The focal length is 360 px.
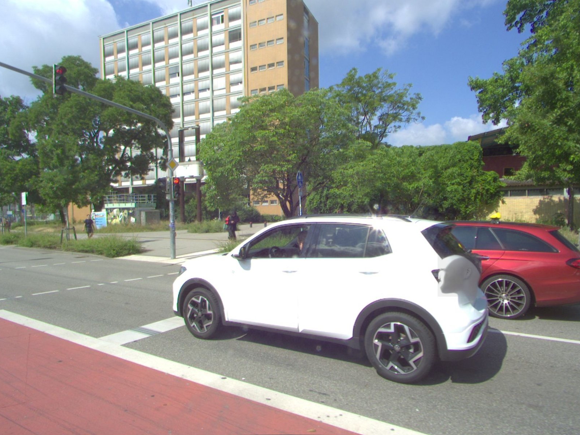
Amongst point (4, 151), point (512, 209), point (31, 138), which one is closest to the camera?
point (512, 209)

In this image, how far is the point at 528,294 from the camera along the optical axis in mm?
5373

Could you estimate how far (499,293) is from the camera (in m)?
5.54

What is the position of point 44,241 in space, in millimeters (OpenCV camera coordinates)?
(-13954, 1318, 19995)

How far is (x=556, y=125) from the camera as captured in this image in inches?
309

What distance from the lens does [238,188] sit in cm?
2443

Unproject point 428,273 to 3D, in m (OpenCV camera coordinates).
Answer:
(1.28, 0.50, 3.32)

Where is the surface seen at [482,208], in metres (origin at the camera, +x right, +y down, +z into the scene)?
(13.46, -0.57, 25.22)

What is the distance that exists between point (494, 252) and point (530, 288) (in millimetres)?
709

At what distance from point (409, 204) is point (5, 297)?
20.6 meters

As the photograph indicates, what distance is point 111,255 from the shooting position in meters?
15.4

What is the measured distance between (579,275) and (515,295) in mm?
839

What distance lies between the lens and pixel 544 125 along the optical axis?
7.27 m

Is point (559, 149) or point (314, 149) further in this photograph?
point (314, 149)

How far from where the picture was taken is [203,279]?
15.0ft

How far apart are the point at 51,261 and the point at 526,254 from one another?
15.4 meters

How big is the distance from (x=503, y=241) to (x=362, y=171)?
12140 millimetres

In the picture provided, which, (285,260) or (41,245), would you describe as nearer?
(285,260)

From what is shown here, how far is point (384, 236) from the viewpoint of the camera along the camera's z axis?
365 centimetres

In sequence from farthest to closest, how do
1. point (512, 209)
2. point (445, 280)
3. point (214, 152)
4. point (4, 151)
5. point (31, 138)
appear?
point (31, 138)
point (4, 151)
point (512, 209)
point (214, 152)
point (445, 280)

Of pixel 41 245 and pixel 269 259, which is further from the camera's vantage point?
pixel 41 245

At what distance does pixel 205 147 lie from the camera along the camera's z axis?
17803mm

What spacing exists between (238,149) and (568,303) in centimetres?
1401
